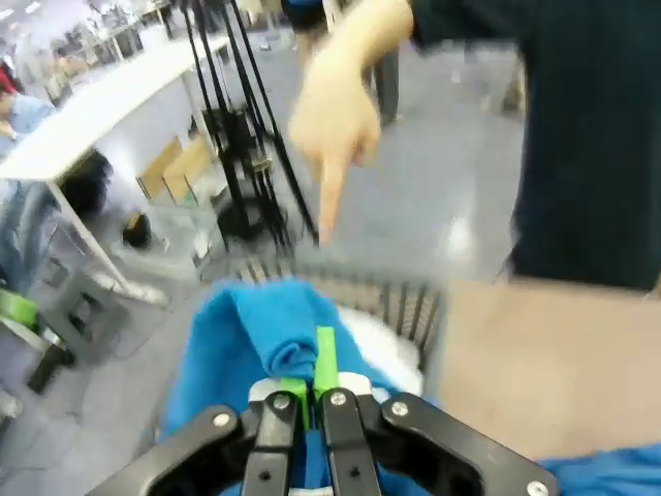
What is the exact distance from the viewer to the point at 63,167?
982 mm

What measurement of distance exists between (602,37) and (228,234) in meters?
1.763

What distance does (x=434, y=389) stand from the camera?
28.5cm

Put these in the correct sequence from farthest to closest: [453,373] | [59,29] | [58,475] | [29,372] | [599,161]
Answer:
[59,29] → [29,372] → [58,475] → [599,161] → [453,373]

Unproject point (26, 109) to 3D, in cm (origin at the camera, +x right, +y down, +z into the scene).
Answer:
(-179.4, -87.8, 155.2)

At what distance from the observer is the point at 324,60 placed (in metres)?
0.356

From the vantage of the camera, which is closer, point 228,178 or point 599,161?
point 599,161

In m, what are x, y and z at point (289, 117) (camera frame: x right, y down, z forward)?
(-0.303, -1.033, 2.619)

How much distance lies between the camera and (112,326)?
1510 mm

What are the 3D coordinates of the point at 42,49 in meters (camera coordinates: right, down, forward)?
(-4.525, -3.282, 3.936)

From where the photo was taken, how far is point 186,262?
162.4 cm

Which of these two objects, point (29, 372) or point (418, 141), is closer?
point (29, 372)

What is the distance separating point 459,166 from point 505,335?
1.784m

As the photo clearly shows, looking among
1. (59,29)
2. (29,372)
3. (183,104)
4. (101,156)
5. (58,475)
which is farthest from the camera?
(59,29)

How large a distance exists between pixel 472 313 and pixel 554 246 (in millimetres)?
276

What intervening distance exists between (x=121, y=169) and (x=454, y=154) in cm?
247.0

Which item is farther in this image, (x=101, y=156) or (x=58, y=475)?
(x=101, y=156)

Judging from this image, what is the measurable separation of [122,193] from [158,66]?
1274 millimetres

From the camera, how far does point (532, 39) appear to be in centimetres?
41.8

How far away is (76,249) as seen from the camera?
203.8cm

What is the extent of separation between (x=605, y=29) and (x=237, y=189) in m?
1.296

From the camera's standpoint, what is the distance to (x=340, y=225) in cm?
183.6

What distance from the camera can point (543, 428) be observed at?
346 mm
